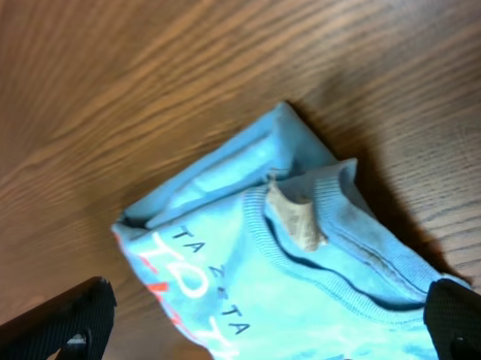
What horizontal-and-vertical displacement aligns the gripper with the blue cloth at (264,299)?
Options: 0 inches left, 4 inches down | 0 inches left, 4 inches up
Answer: 0 inches left, 4 inches down
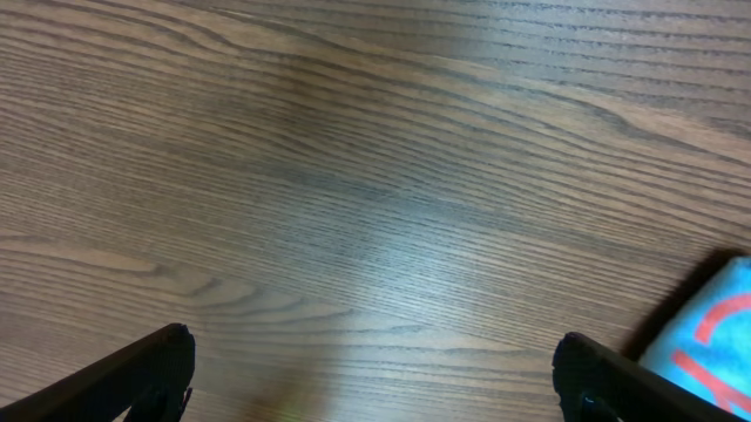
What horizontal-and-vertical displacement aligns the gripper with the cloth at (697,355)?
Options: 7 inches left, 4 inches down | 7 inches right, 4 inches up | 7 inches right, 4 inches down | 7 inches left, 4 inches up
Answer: 7 inches right, 4 inches down
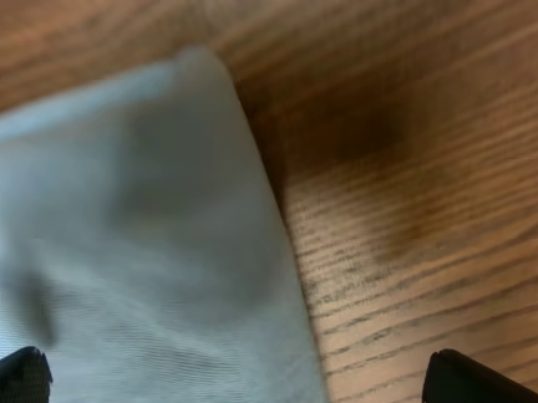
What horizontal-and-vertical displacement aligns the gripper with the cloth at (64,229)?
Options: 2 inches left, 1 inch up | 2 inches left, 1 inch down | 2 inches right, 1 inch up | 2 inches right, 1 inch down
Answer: 2 inches left, 1 inch up
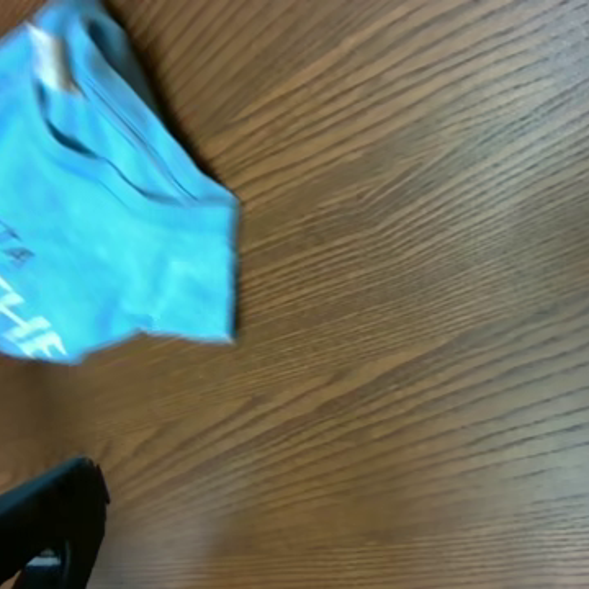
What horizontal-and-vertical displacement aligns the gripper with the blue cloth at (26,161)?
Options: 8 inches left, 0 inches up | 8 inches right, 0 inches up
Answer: 8 inches left, 0 inches up
